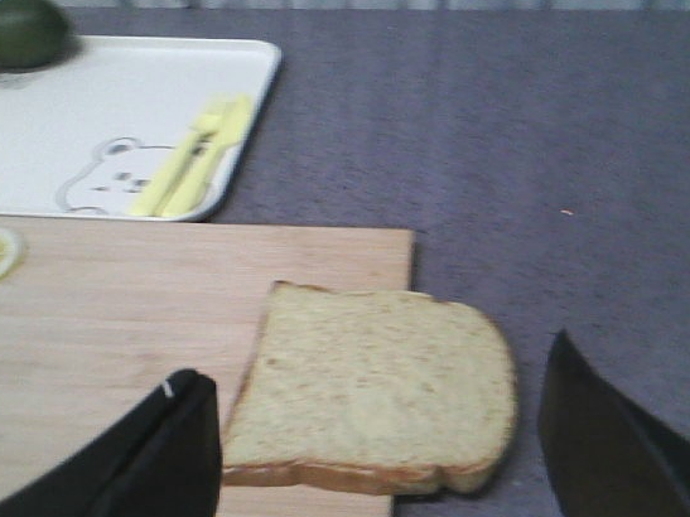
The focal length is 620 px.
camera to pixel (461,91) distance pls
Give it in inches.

22.4

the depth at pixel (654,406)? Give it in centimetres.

34.2

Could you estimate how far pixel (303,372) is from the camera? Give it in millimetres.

332

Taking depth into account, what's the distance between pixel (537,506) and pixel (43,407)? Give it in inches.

10.3

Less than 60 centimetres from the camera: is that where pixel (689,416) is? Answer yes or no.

Yes.

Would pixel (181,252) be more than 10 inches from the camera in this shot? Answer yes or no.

Yes.

